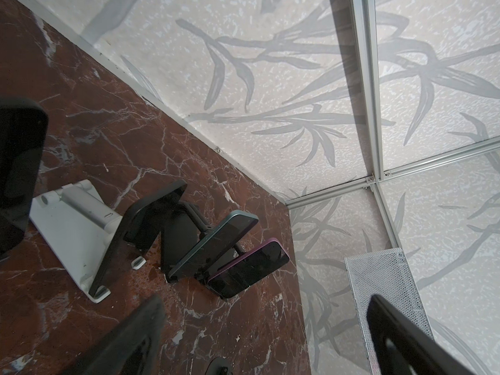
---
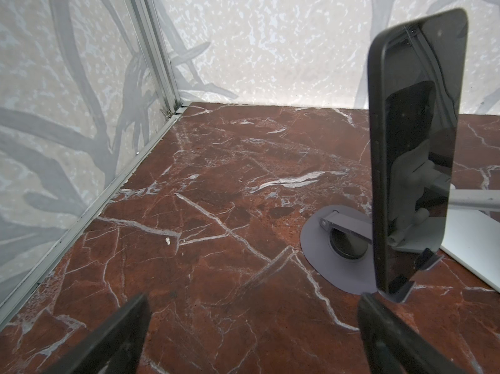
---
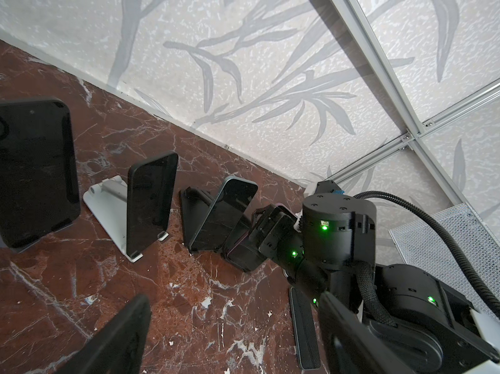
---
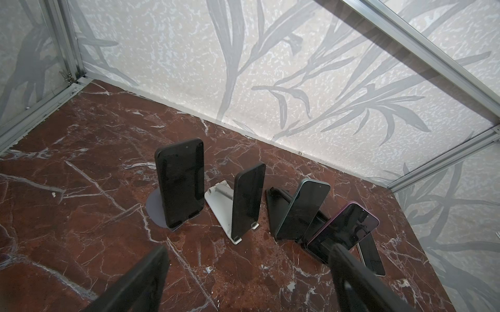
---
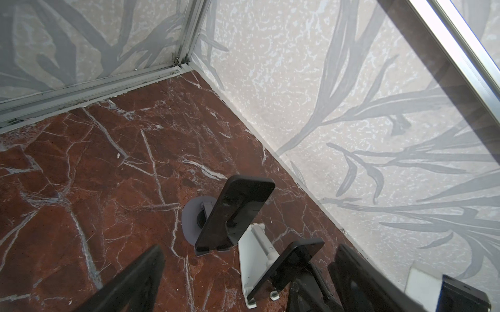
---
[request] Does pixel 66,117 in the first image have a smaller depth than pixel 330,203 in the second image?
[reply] No.
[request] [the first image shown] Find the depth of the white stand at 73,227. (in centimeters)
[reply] 24.8
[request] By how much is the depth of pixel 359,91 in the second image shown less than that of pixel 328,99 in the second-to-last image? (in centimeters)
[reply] 13.3
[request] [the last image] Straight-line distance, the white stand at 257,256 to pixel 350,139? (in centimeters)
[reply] 33.6
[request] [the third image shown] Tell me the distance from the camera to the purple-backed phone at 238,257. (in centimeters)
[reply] 41.9
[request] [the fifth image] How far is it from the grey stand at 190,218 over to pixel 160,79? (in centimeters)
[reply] 30.5
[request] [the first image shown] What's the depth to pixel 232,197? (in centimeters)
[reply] 56.7
